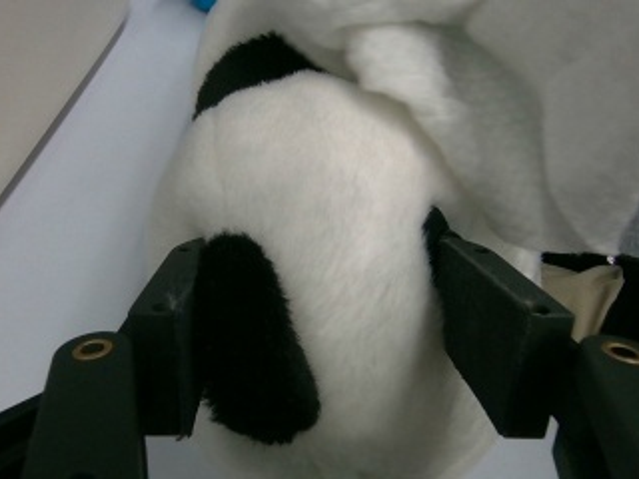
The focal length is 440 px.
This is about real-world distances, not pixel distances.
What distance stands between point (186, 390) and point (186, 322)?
12 mm

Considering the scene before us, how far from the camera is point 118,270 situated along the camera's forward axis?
22.8 cm

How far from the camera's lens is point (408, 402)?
0.093 metres

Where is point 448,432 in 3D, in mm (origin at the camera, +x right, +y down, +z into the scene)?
(28, 42, 97)

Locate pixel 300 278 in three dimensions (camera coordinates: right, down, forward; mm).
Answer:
(-4, 8, 87)

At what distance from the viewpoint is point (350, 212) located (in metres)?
0.105

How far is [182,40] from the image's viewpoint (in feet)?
1.022

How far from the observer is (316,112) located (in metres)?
0.111

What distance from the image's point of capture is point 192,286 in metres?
0.082

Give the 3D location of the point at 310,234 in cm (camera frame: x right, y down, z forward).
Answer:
(-0.2, -0.1, 9.6)

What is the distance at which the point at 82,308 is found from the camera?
0.708 ft

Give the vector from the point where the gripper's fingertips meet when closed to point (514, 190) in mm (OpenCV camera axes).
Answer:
(49, -20, 2)

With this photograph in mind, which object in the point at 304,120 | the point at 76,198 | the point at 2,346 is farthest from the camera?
the point at 76,198

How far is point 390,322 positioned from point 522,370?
0.029m

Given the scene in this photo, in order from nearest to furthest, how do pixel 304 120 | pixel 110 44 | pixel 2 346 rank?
1. pixel 304 120
2. pixel 2 346
3. pixel 110 44

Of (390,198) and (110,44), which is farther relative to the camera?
(110,44)

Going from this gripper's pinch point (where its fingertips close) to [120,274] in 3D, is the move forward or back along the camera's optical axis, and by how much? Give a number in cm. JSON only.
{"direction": "forward", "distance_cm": 11.3}

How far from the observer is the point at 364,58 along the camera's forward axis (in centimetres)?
11.0

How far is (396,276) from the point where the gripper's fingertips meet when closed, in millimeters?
27

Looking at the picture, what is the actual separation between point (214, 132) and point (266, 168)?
0.014 m

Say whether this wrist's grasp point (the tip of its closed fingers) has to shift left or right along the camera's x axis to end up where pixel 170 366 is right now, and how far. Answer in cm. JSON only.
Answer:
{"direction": "left", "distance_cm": 2.7}

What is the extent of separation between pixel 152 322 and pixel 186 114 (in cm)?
24.0

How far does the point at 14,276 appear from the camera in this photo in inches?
8.58

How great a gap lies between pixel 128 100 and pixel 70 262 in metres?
0.119

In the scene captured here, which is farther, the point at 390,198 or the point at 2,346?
the point at 2,346

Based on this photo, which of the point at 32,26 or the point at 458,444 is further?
the point at 32,26
